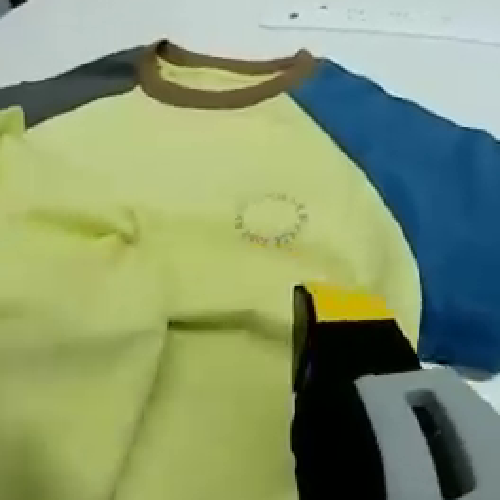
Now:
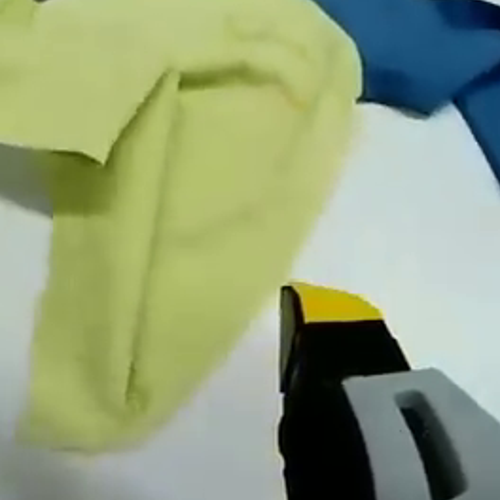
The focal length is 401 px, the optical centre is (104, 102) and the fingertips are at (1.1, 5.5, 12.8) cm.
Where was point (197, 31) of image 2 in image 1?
[201, 219]
